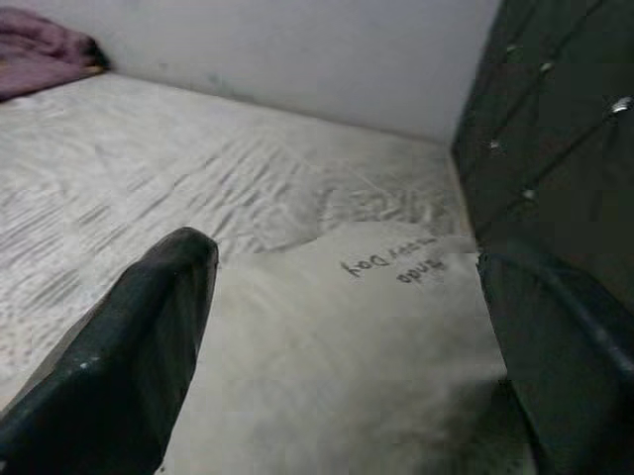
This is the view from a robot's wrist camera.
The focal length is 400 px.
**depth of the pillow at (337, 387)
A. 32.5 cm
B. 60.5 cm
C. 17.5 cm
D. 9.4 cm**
A

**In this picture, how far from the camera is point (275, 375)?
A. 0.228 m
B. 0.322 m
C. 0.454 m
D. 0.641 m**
B

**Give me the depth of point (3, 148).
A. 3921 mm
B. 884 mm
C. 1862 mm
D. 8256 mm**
B

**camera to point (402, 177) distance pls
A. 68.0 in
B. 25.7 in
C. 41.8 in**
C

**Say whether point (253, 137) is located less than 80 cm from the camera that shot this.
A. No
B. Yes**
A

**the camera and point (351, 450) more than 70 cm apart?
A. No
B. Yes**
A

